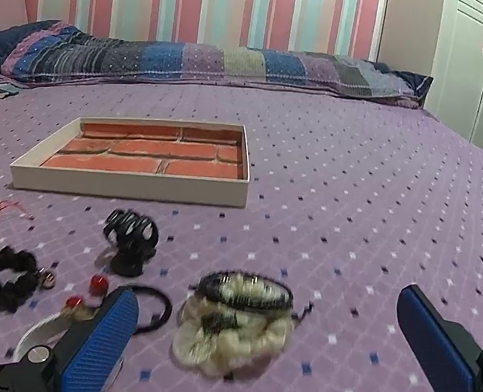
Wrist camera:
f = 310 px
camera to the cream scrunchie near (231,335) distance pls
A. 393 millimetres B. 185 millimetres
B
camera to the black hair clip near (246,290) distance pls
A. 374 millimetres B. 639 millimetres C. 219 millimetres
C
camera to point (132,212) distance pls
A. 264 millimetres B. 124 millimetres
A
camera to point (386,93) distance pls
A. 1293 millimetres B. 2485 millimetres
A
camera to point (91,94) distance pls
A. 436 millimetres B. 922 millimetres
B
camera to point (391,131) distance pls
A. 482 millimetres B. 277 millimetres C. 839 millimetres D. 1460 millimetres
C
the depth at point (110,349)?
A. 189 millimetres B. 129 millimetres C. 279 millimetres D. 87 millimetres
D
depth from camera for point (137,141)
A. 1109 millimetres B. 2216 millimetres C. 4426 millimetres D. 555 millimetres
D
